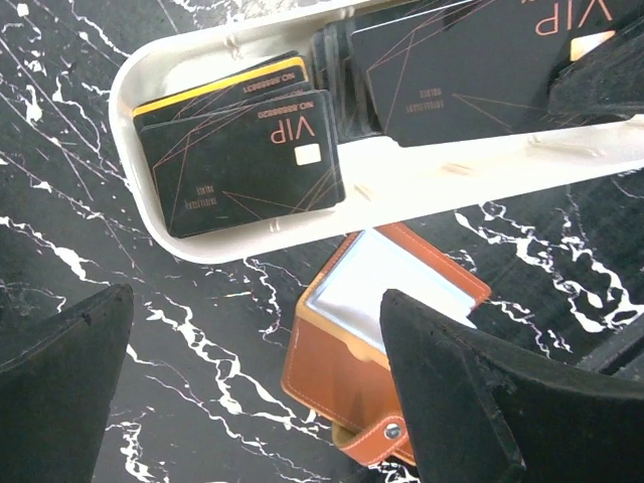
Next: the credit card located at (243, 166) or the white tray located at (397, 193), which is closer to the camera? the credit card
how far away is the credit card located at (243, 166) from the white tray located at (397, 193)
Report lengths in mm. ~92 mm
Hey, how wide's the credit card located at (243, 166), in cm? ~5.3 cm
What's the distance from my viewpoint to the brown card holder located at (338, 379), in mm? ~276 mm
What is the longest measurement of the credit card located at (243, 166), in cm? ~8.7 cm
